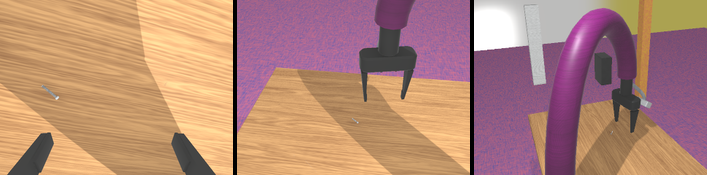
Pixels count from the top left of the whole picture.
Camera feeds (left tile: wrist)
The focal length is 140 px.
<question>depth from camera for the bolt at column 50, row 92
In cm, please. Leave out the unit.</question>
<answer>16.2</answer>
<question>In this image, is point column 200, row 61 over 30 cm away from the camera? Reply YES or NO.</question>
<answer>NO</answer>
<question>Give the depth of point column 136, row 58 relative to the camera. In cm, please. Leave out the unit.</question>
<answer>14.4</answer>
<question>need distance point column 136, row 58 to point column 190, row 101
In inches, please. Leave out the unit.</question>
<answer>3.7</answer>
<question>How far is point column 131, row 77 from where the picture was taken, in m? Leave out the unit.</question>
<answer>0.156</answer>
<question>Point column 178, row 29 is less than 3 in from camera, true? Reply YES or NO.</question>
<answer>NO</answer>
